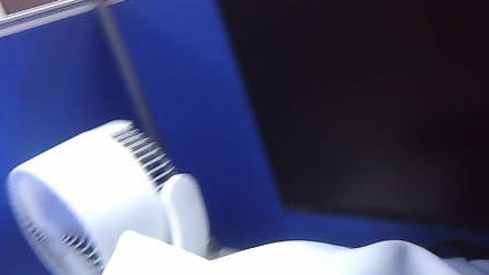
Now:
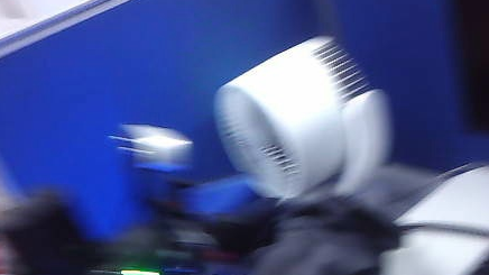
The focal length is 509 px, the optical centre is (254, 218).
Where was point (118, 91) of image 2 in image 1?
out of view
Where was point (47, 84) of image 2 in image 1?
out of view
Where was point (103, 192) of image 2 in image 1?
out of view
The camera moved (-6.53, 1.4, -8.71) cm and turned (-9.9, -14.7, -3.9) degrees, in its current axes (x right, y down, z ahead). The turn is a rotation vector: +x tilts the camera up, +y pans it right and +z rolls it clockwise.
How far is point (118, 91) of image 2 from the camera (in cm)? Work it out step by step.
Match in image 1: out of view, so can't triangulate
Estimated depth ≈ 75.5 cm
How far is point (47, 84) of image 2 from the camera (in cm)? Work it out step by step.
Match in image 1: out of view, so can't triangulate
Estimated depth ≈ 70.4 cm
